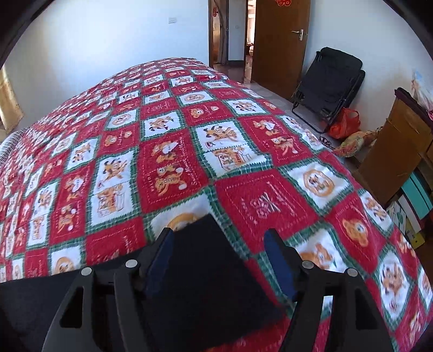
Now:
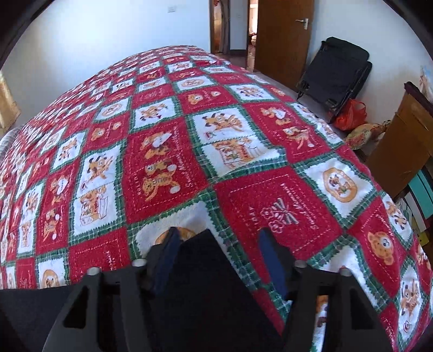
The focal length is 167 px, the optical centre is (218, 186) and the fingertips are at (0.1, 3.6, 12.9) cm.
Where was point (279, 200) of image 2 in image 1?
[264, 194]
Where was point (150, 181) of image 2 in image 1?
[161, 180]
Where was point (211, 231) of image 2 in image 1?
[212, 215]
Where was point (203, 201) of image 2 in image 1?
[206, 193]
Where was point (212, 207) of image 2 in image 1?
[212, 198]
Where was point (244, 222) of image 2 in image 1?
[237, 209]
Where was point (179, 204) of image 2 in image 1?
[187, 197]
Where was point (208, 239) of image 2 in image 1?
[209, 222]
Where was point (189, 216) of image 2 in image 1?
[195, 204]
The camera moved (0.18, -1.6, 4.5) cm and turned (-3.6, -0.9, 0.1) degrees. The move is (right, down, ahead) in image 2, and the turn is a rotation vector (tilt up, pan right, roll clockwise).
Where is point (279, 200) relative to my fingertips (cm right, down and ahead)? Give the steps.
Same point in image 1: (264, 194)
Lens distortion: small
With the camera's turn undone = (264, 194) rotated by (3.6, 0.9, -0.1) degrees = (267, 183)
Shift in y = 183 − 200 = -17 px
Pixels from centre = 183 − 186 = -3 px
Depth = (focal length × move down − pixels from centre × move ahead) ÷ shift = (167 × (-1.6) − (-3) × 4.5) ÷ (-17) = (-267.2 − (-13.5)) ÷ (-17) = -253.7 ÷ (-17) = 14.9 cm
Right of the camera ≈ 5.7 cm
Down from the camera ≈ 1.3 cm
Offset = (right, down, depth) − fingertips = (5.7, 1.3, 14.9) − (0.1, 3.6, 12.9) = (5.6, -2.3, 2.0) cm
Is that point where the fingertips would close? no
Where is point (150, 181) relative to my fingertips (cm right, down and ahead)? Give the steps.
Same point in image 1: (161, 180)
Lens distortion: too large to triangulate
Depth ≈ 17.5 cm
Right of the camera ≈ -7.6 cm
Down from the camera ≈ -0.6 cm
Offset = (right, down, depth) − fingertips = (-7.6, -0.6, 17.5) − (0.1, 3.6, 12.9) = (-7.7, -4.2, 4.6) cm
Is that point where the fingertips would close? no
